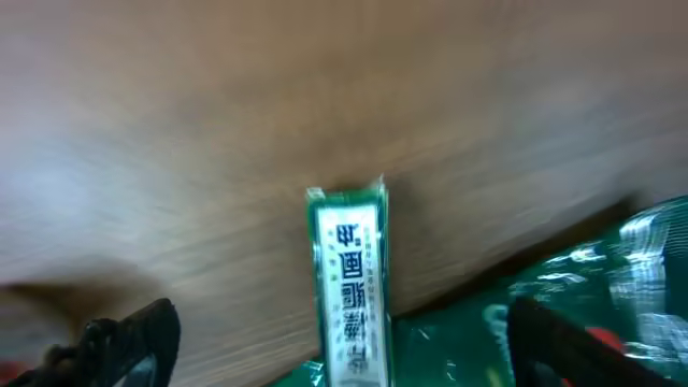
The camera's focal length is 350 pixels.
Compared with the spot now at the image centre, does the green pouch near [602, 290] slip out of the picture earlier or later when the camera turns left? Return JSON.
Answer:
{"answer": "earlier"}
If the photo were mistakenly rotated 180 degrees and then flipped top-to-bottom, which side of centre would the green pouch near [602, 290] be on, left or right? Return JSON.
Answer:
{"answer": "left"}
